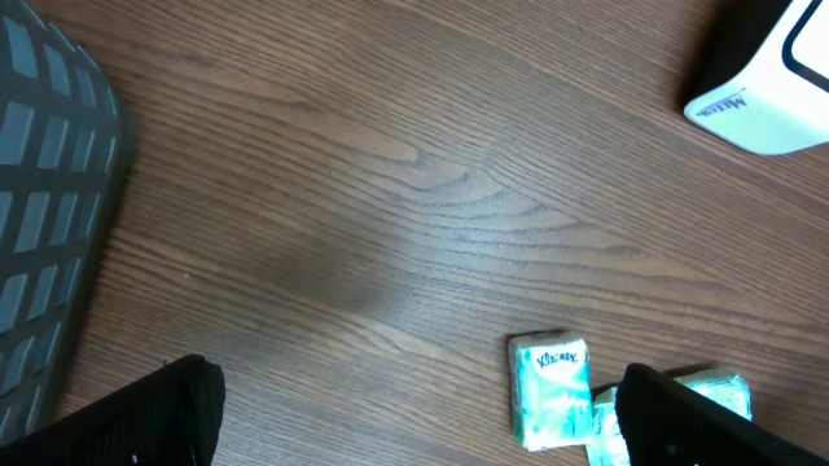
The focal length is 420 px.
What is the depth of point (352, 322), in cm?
29.4
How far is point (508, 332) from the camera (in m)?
0.31
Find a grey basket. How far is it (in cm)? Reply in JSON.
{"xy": [68, 135], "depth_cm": 18.4}
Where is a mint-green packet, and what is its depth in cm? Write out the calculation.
Position in the image: (548, 355)
Endpoints: (512, 394), (590, 389)
Size in the image = sqrt((590 - 512)^2 + (394 - 389)^2) = 78 px
Physical size ≈ 5.2 cm
Depth = focal length * physical size / size in the image = 420 * 5.2 / 78 = 28.0 cm
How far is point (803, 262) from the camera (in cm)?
34.2
